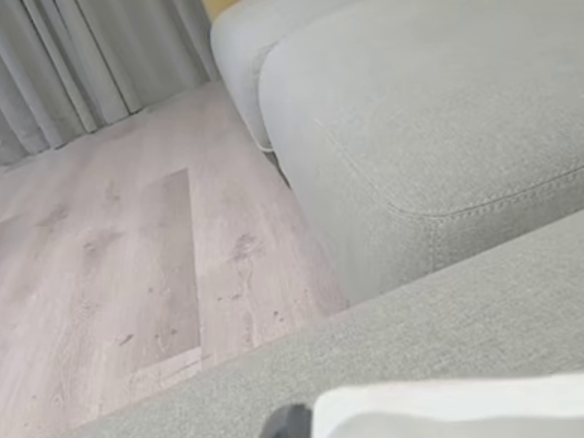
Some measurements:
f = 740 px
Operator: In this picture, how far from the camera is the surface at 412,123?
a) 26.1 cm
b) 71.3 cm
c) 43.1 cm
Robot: b
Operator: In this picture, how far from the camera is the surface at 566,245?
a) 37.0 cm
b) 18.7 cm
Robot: a
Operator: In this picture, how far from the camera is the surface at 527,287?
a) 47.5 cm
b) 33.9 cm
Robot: b
